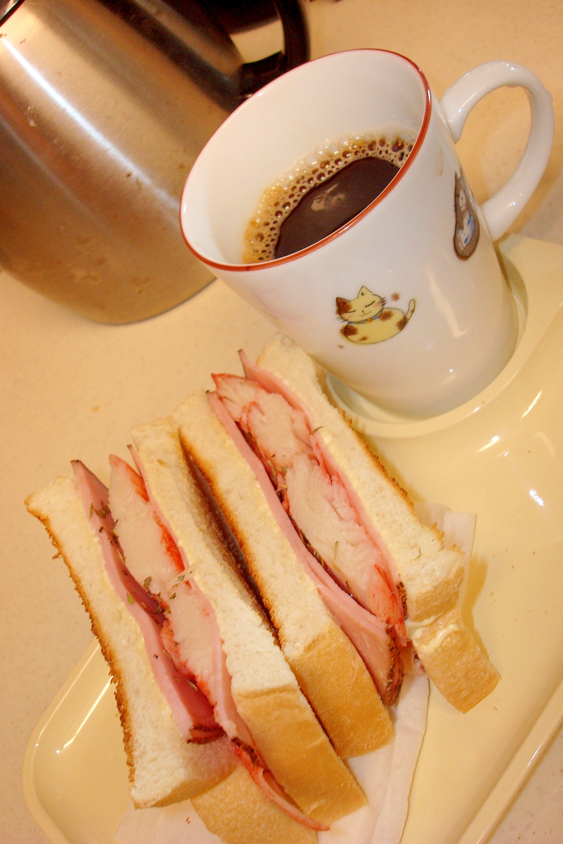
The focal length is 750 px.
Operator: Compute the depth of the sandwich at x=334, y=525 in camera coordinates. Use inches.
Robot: 8.9 inches
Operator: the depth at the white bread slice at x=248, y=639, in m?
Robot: 0.215 metres
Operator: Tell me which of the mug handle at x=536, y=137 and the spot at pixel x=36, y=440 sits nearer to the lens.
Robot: the mug handle at x=536, y=137
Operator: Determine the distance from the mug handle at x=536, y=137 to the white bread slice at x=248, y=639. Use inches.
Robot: 6.4 inches
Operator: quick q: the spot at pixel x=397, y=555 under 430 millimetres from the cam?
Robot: yep
